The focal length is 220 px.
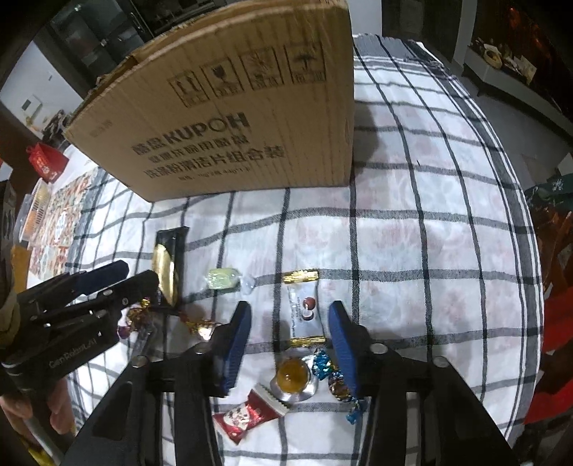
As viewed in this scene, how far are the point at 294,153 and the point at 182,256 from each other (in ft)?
0.472

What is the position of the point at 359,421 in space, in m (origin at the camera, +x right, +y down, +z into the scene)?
(0.055, 0.138, 0.128)

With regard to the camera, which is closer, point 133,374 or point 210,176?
point 133,374

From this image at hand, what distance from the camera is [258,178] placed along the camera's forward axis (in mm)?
183

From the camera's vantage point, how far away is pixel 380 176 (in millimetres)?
186

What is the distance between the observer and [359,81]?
0.236 meters

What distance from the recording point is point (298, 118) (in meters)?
0.114

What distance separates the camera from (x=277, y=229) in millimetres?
190

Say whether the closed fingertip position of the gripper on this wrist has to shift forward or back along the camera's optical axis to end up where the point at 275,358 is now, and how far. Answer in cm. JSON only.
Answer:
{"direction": "forward", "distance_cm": 2.8}

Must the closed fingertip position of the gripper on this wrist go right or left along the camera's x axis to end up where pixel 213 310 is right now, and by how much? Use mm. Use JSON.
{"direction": "left", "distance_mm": 68}

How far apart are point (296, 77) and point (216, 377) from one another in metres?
0.134

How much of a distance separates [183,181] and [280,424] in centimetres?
23.3

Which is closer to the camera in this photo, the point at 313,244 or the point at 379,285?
the point at 379,285

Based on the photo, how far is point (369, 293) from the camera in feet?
0.522

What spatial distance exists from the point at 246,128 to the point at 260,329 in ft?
0.483

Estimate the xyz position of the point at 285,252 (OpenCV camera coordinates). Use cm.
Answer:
(-0.3, 0.4, 18.2)

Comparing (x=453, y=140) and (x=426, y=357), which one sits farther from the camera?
(x=453, y=140)

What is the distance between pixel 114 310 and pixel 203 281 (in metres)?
0.097

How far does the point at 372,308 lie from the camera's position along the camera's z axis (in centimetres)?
15.5

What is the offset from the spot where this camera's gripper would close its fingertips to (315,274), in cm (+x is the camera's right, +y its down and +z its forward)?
(1.9, -1.5, 4.1)

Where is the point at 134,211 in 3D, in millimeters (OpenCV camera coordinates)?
(-208, -47, 240)

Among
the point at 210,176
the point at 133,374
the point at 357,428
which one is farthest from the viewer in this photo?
the point at 210,176

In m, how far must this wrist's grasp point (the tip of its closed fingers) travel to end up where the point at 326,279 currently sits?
0.050

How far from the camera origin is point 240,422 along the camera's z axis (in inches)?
5.03

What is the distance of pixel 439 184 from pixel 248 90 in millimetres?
184

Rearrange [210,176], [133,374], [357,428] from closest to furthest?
1. [133,374]
2. [357,428]
3. [210,176]

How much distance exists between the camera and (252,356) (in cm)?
16.1
